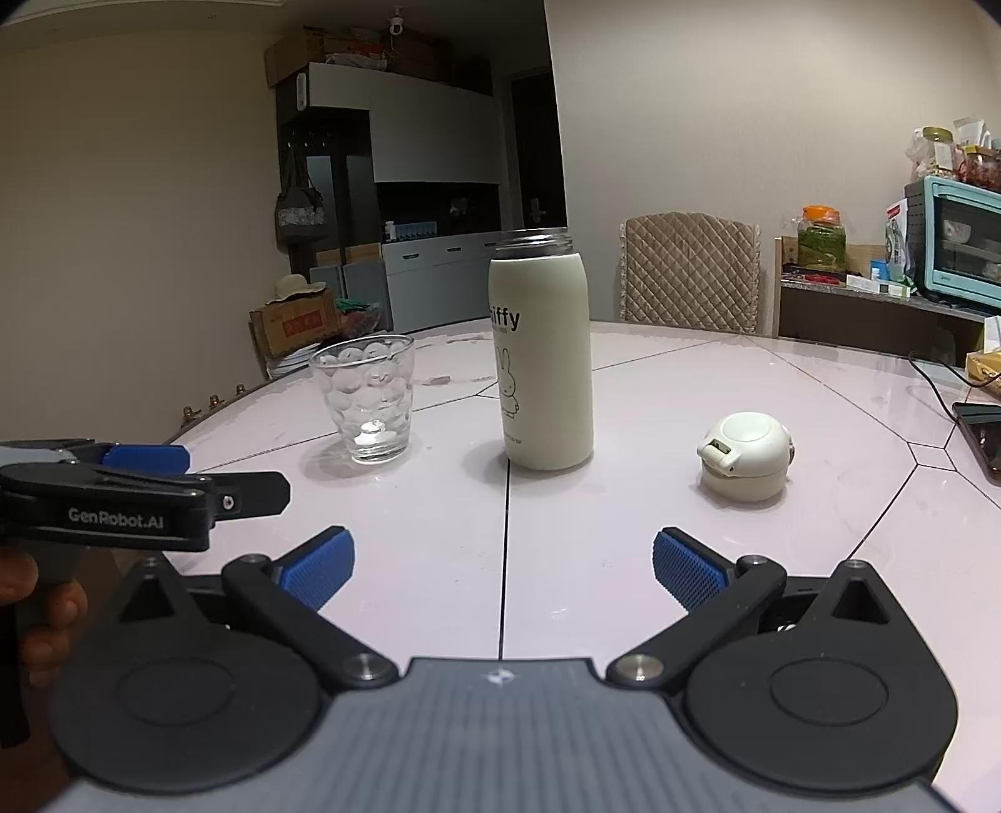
Assuming the lens faces south, is the bottle at (543, 356) east or west of the cap at (744, 456)?
east
Suppose someone pokes the cap at (744, 456) so it slides right in the picture; does it go toward the centre or away from the centre of the frame?
away from the centre
